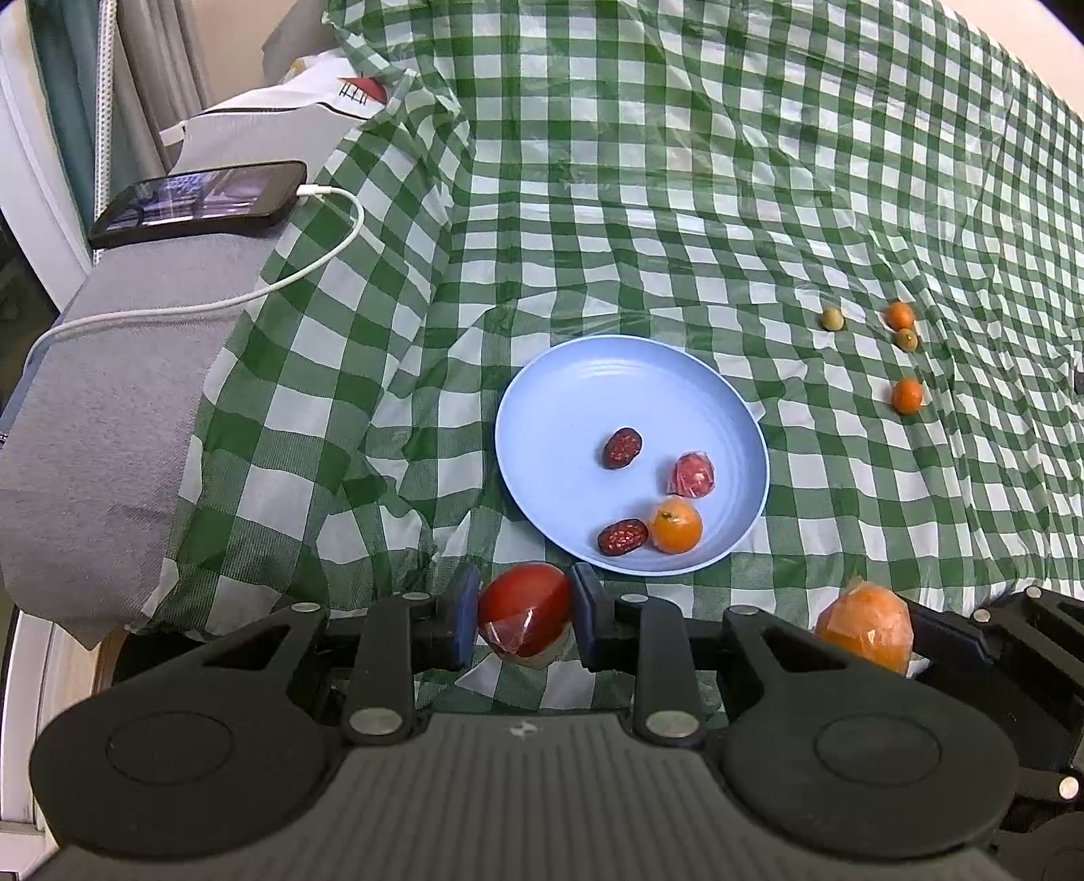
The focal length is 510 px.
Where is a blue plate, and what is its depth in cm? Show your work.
Position in the image: (593, 387)
Endpoints: (498, 411), (765, 500)
Size in the image = sqrt((765 - 498)**2 + (500 - 411)**2) = 281 px
Real size ~ 20.0 cm
Depth = focal length * real size / size in the image = 510 * 20.0 / 281 = 36.3 cm
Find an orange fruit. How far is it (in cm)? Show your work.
Position in the image: (675, 524)
Endpoints: (656, 545), (694, 508)
Size in the image = sqrt((694 - 656)**2 + (545 - 508)**2) = 53 px
Real size ~ 3.4 cm
Depth = focal length * real size / size in the image = 510 * 3.4 / 53 = 32.7 cm
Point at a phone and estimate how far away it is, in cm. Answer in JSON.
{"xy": [246, 200], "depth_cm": 25.8}
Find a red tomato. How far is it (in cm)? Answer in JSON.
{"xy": [525, 607], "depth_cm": 13.0}
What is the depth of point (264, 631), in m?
0.082
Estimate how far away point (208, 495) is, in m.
0.188
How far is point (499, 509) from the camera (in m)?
0.326
